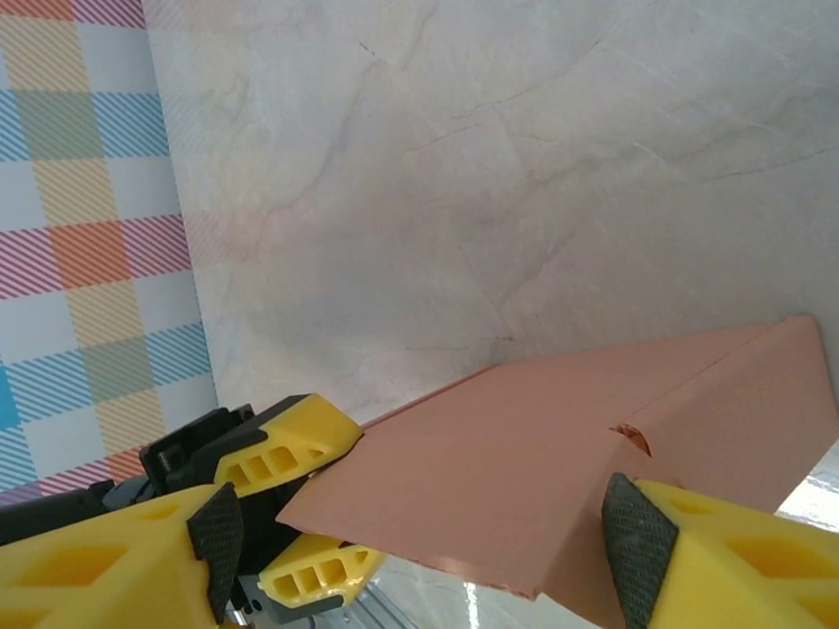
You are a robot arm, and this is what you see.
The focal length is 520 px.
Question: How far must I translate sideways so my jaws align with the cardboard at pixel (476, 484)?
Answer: Right: 1.4 cm.

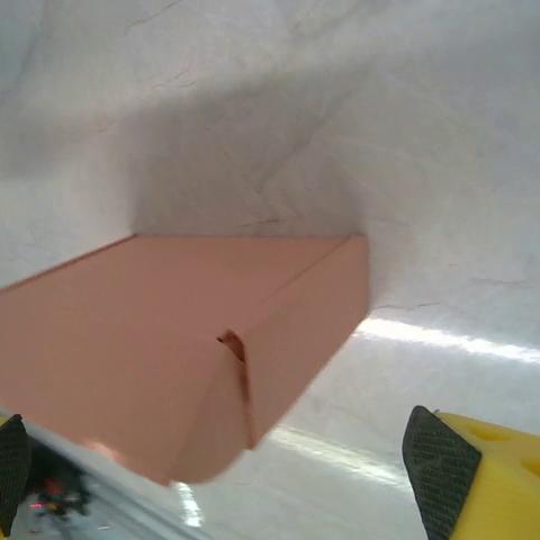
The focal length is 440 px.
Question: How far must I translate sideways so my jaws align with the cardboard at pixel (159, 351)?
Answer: Left: 1.7 cm.

